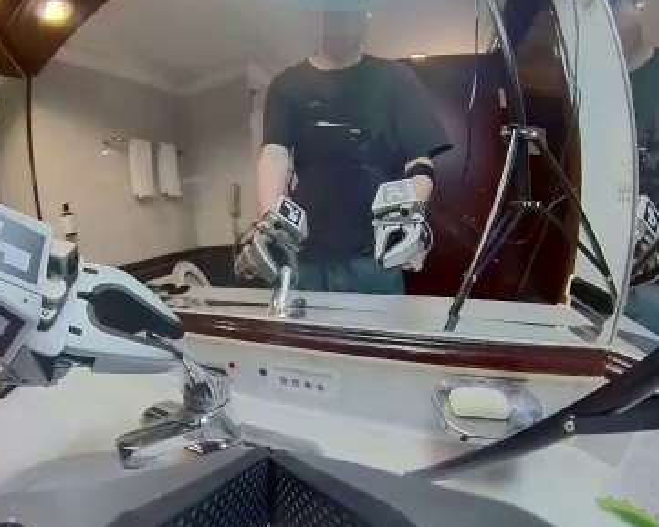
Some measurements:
the spot at (192, 110) ↔ the chrome single-lever faucet at (165, 425) distance (centimetres) = 225.0
the spot at (247, 143) minus the chrome single-lever faucet at (165, 425) depth (centimetres) = 160.9
the spot at (398, 316) ↔ the spot at (338, 194) distance (centimetres) = 42.8
the spot at (252, 392) / the spot at (247, 143) distance (centimetres) = 183.9
